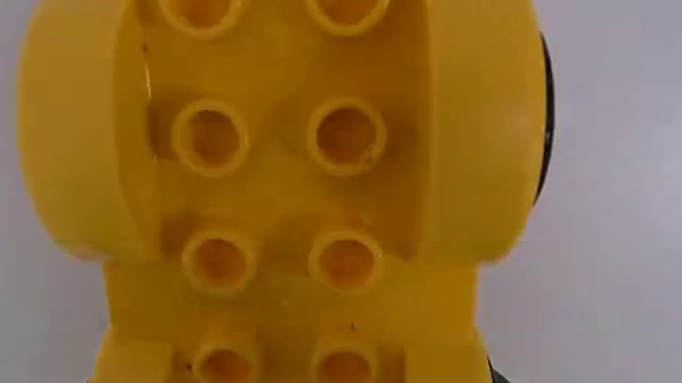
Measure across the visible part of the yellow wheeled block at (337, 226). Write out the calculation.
Real size ≈ 5.6 cm
Edges: (44, 226), (523, 226)
Apparent size = 523 - 44 = 479 px
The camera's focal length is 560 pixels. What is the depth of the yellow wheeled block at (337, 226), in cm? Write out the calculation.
Depth = focal length · real size / apparent size = 560 · 5.6 / 479 = 6.5 cm
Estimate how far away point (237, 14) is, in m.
0.06
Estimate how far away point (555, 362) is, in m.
0.13
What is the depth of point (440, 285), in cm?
7.4
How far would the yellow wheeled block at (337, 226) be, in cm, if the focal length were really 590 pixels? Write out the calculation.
Depth = focal length · real size / apparent size = 590 · 5.6 / 479 = 6.9 cm
